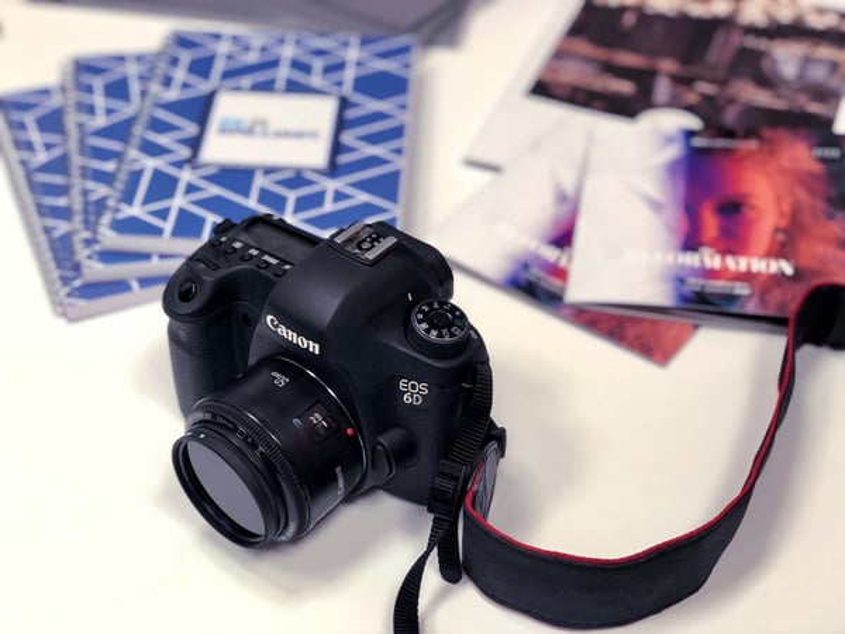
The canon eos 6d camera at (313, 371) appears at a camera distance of 22 in.
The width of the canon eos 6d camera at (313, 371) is 5 in.
